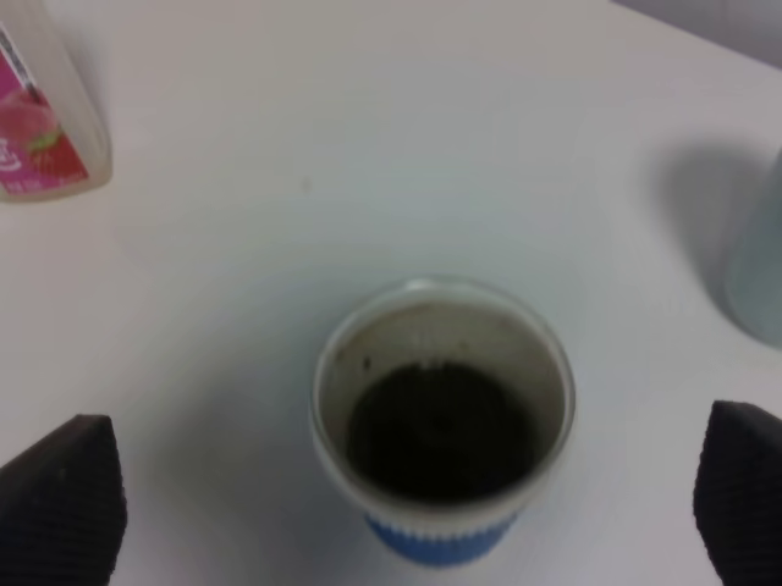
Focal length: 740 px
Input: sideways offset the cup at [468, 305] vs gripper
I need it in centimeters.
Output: Right by 2.7 centimeters
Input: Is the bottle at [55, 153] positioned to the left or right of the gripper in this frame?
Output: Left
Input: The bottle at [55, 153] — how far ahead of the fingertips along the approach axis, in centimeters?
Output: 25.2 centimeters
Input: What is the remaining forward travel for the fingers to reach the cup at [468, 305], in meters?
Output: 0.130 meters
